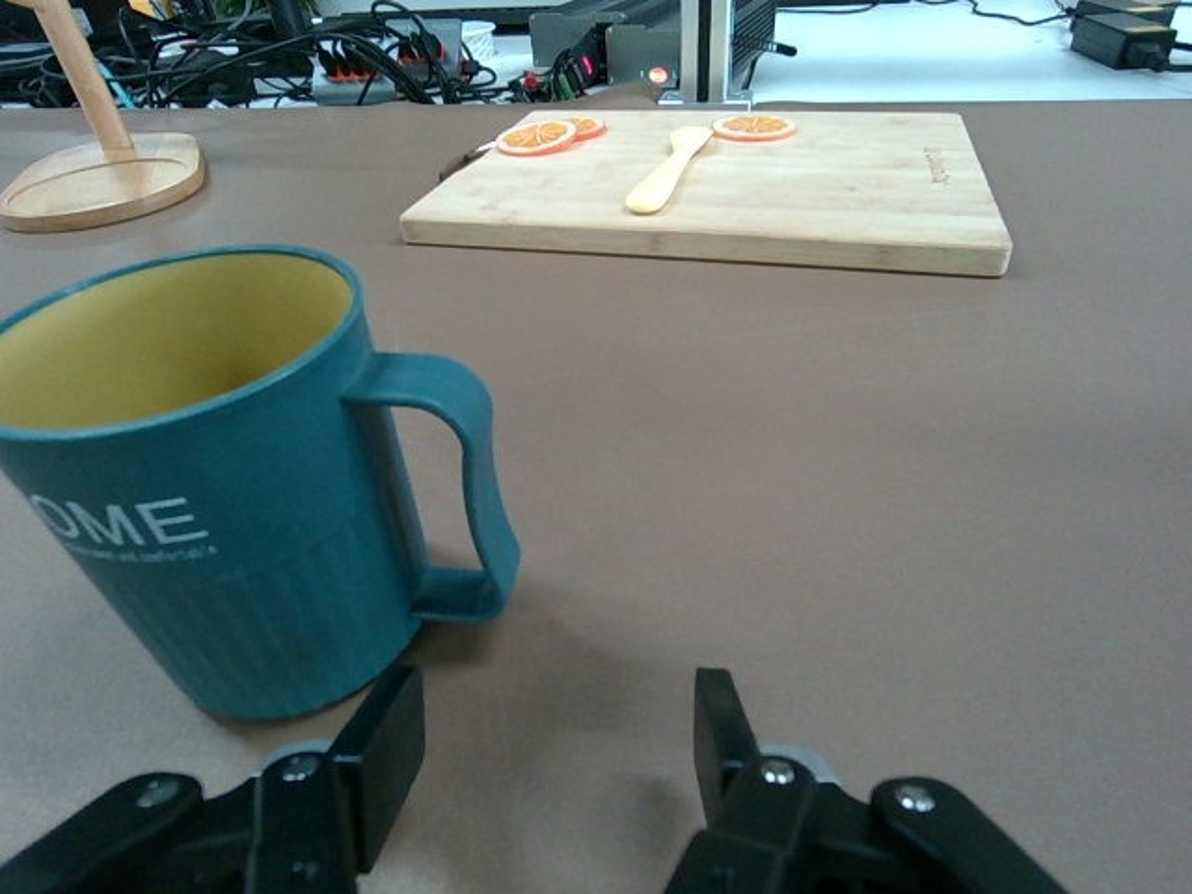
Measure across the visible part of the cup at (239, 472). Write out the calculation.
Real size ≈ 8.9 cm
Edge pixels: (76, 562), (447, 359)
Apparent size = √((447 - 76)² + (562 - 359)²) = 423 px
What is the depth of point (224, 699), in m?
0.180
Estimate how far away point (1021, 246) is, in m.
0.381
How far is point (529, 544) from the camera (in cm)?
23.3
